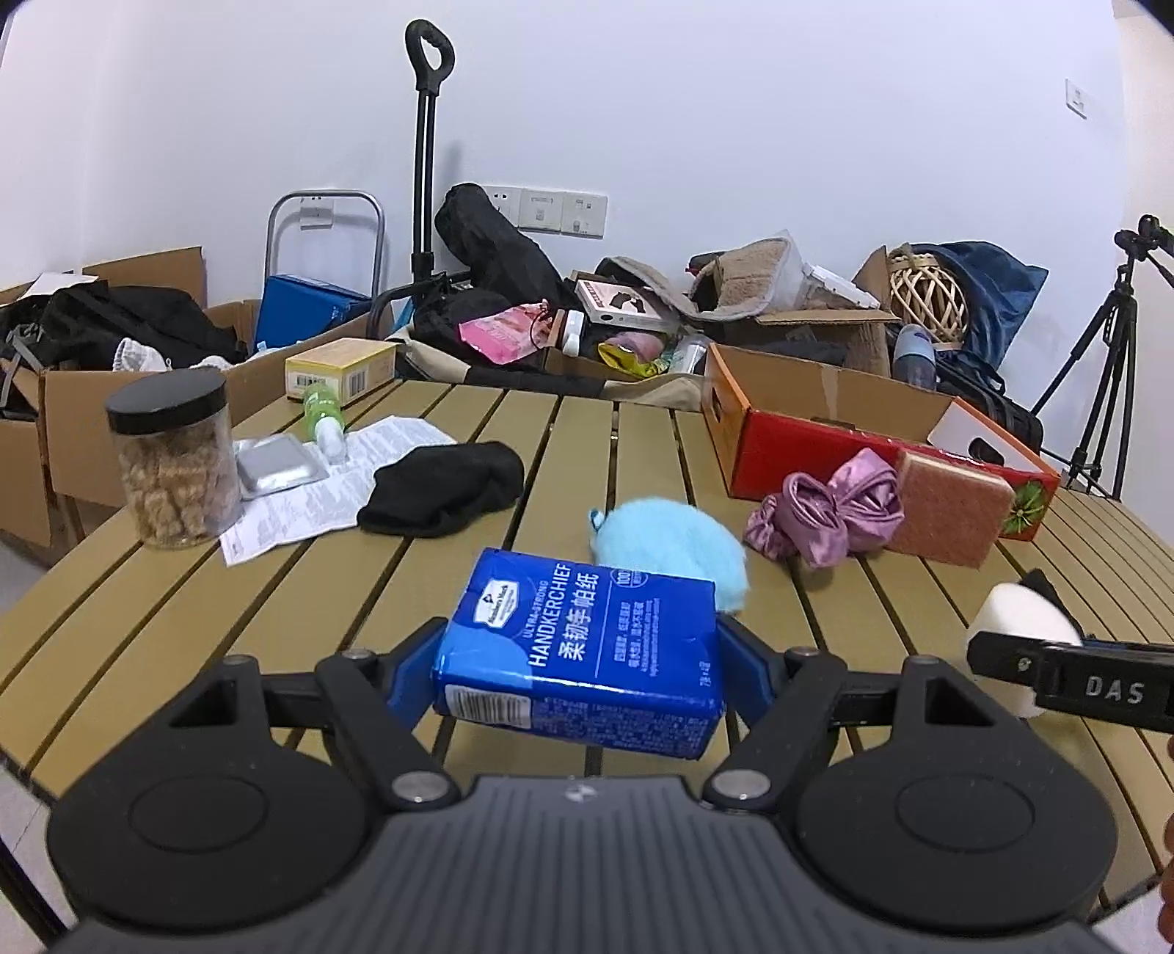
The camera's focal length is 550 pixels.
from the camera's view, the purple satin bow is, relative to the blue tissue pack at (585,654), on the right.
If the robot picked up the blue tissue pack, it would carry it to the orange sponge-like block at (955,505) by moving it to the right in the frame.
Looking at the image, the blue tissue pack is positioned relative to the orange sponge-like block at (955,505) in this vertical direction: down.
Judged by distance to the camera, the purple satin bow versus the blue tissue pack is farther.
